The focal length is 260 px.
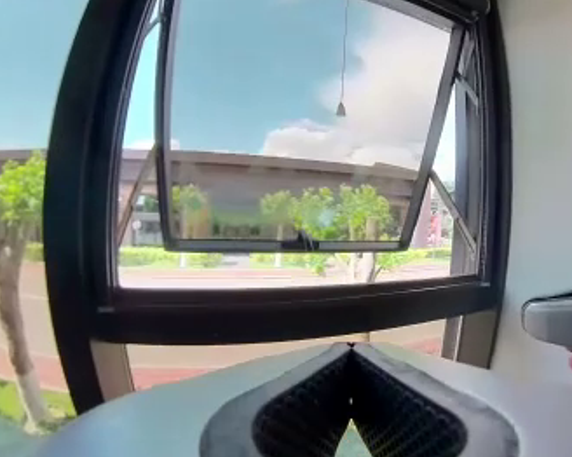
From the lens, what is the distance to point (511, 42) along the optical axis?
0.429 metres

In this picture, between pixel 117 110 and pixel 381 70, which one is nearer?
pixel 117 110

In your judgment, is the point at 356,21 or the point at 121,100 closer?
the point at 121,100

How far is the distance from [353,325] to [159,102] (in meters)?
0.675

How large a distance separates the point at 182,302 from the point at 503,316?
28.46 inches

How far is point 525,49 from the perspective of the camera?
39.3cm

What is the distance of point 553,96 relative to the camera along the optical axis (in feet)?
1.138

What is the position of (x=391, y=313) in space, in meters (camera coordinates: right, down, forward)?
(0.212, 0.179, 0.502)

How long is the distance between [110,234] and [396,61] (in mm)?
774

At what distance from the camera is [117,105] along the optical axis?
0.415m

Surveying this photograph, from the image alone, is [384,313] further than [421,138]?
No

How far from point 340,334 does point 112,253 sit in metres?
0.441

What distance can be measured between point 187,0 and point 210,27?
0.092 meters

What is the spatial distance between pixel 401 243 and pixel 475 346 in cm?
41.4

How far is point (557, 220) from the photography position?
0.367 m

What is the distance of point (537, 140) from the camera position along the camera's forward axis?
403 millimetres

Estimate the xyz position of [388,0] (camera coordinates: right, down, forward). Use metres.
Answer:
(0.237, -0.605, 0.519)

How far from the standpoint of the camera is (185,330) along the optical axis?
1.490 feet

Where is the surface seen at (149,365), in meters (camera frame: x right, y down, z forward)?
(-0.317, 0.304, 0.552)

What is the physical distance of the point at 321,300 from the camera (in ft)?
1.576

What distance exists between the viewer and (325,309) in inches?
19.02
